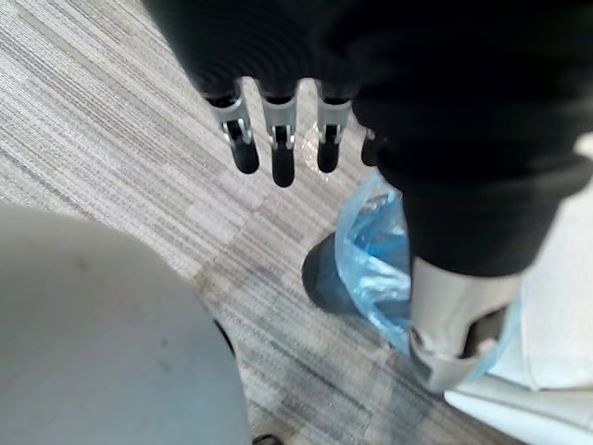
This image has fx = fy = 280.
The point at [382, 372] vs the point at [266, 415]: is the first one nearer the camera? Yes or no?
no
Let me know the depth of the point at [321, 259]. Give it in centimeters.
56.1 centimeters
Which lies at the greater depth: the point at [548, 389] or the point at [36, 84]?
the point at [36, 84]
